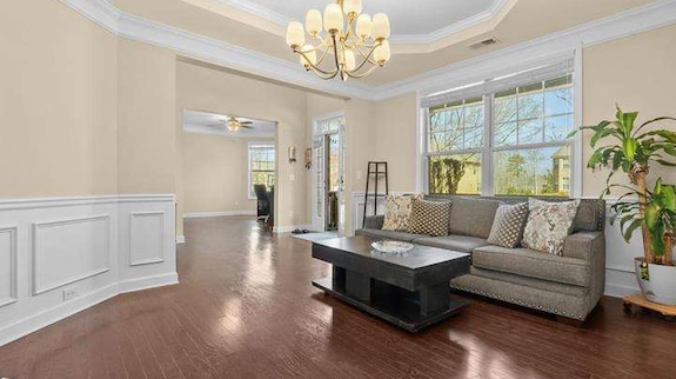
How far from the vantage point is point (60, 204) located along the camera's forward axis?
2532mm

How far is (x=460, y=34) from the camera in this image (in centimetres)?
373

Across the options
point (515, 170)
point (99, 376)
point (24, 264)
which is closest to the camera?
point (99, 376)

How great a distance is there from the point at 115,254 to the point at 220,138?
752 centimetres

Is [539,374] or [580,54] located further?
[580,54]

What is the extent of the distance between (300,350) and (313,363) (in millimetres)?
174

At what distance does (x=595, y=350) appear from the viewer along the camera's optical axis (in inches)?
84.2

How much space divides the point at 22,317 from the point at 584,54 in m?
5.36

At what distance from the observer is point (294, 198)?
732 cm

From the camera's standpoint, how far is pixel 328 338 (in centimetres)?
227

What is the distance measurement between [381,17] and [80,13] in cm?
249

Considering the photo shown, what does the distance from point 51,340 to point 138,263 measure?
106 centimetres

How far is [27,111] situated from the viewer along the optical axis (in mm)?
2286

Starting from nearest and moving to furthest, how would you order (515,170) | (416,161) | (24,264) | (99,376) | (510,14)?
(99,376), (24,264), (510,14), (515,170), (416,161)

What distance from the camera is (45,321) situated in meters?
2.39

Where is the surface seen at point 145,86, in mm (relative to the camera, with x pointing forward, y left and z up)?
(3233, 1921, 1024)

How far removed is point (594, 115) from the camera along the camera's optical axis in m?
3.38

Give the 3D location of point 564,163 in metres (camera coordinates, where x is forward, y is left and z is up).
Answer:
(3.65, -2.46, 0.29)

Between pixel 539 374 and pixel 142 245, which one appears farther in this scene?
pixel 142 245

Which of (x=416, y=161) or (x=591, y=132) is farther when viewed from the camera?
(x=416, y=161)

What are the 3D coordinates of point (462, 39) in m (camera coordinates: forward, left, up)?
(3.70, -1.39, 1.67)

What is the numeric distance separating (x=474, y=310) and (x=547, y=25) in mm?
2859

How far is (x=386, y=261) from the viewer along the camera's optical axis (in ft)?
8.04
